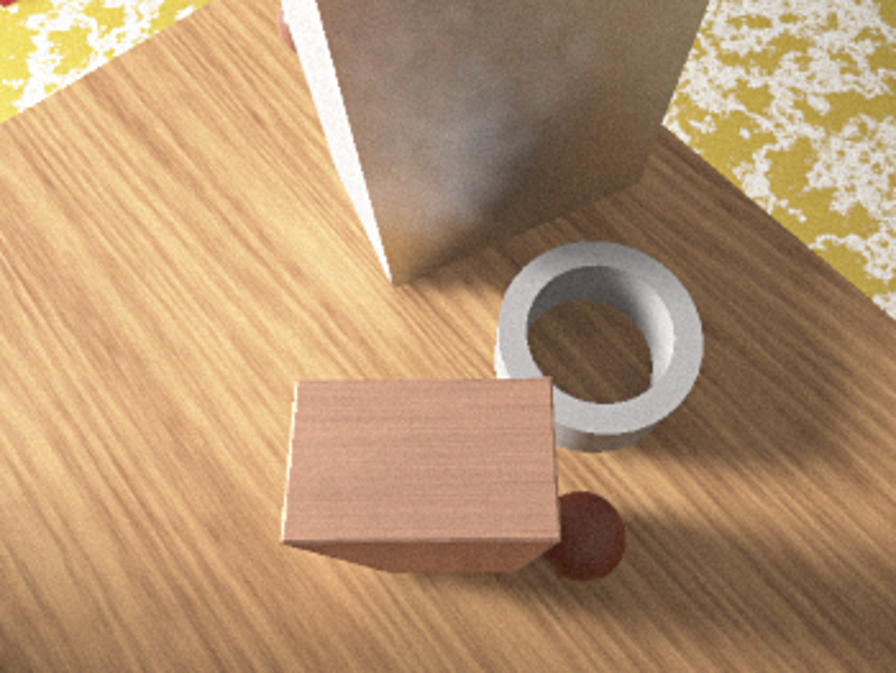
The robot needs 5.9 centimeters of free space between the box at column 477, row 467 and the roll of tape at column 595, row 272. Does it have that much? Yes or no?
No

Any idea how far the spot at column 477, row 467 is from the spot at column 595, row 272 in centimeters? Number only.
22.9

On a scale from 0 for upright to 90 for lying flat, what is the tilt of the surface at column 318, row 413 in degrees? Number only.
90

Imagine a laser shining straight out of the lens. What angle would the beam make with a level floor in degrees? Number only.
70

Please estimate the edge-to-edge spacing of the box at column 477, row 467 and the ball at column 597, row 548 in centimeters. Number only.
1.1

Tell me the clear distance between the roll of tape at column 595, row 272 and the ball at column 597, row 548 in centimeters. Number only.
2.4

